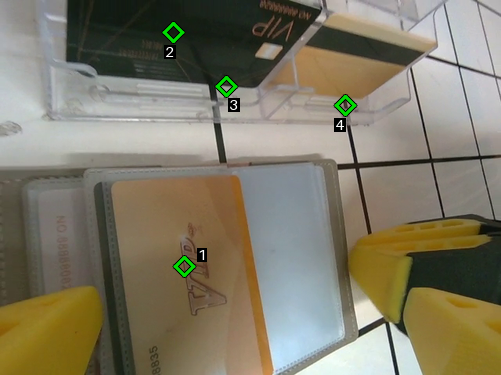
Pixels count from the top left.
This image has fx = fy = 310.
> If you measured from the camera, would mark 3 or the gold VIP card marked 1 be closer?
The gold VIP card marked 1
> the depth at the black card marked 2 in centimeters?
11.3 centimeters
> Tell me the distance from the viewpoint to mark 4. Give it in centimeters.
20.6 centimeters
